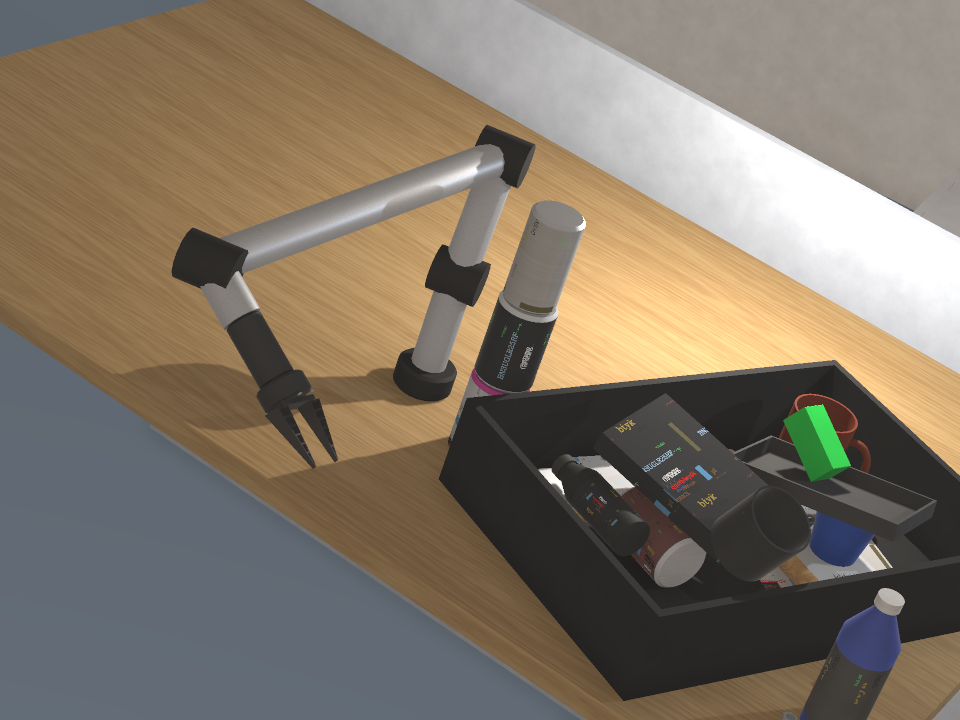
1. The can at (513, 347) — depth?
272 centimetres.
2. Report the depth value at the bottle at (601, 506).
267 centimetres.
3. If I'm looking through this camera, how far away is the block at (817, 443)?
283 centimetres.
